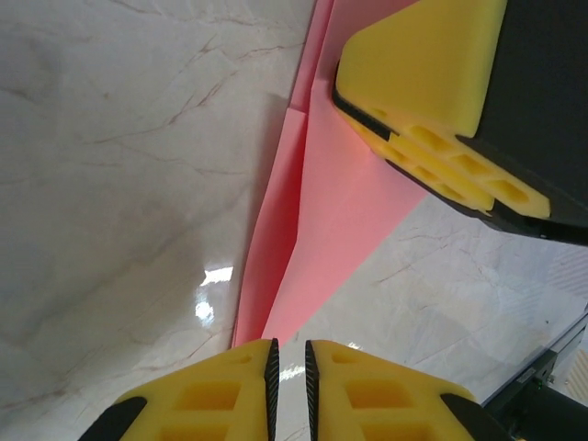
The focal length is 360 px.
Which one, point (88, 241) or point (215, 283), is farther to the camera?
point (215, 283)

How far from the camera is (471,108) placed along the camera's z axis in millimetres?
72

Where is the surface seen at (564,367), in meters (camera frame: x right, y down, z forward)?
(0.411, 0.217, 0.532)

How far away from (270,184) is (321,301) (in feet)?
0.180

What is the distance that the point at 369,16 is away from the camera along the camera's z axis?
0.115 meters

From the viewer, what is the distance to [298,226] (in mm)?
120

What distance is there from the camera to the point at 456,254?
0.672 feet

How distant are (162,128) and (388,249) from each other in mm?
110

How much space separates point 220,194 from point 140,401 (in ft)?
0.177

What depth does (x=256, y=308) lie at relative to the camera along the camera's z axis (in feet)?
0.388

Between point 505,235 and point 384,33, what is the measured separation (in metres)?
0.213

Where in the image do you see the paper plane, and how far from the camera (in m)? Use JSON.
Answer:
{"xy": [322, 211], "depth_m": 0.126}

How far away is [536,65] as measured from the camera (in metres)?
0.069

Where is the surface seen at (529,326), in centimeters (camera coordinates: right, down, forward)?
(24.4, 10.6, 36.2)

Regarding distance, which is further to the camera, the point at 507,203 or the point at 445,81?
the point at 507,203

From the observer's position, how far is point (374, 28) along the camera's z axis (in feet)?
0.290

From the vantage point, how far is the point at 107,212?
8.2 cm

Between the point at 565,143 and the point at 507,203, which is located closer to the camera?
the point at 565,143
